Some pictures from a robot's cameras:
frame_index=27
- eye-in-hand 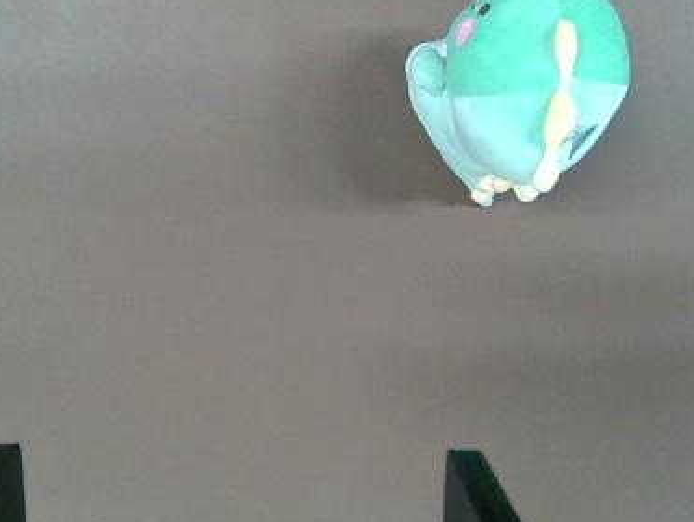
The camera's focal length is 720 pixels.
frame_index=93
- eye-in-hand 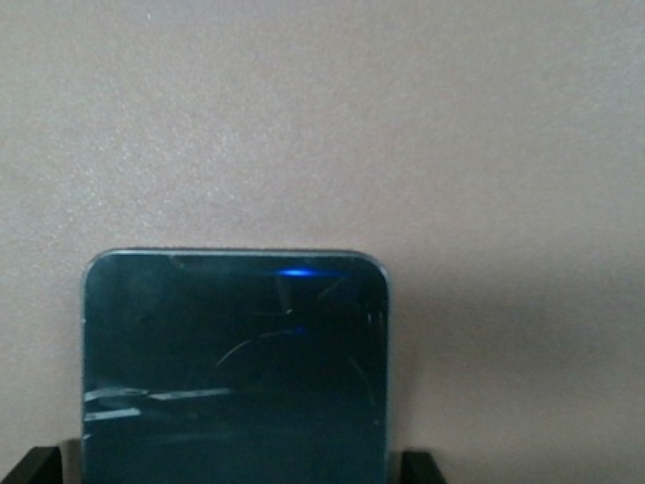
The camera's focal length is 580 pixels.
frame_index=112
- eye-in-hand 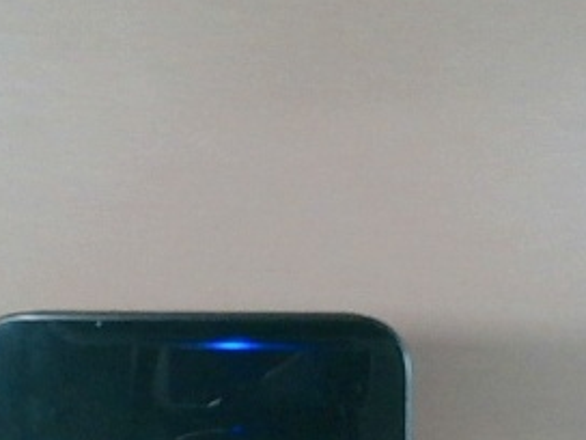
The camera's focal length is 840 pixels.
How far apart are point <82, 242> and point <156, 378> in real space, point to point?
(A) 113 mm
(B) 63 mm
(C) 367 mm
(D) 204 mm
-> A
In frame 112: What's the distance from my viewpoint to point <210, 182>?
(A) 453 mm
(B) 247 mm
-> B
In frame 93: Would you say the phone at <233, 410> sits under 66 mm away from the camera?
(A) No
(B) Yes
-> A
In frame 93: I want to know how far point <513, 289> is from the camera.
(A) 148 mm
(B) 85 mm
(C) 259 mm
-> A
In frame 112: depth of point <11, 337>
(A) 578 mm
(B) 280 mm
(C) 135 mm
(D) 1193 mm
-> C
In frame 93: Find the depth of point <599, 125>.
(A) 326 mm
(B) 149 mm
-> B
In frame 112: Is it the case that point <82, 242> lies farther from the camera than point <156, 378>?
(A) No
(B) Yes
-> B
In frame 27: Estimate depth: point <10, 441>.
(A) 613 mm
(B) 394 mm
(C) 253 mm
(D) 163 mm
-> A
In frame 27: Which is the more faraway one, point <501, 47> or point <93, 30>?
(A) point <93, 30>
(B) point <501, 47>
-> A
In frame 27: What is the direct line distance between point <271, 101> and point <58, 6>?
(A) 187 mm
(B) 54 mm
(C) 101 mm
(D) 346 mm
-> A
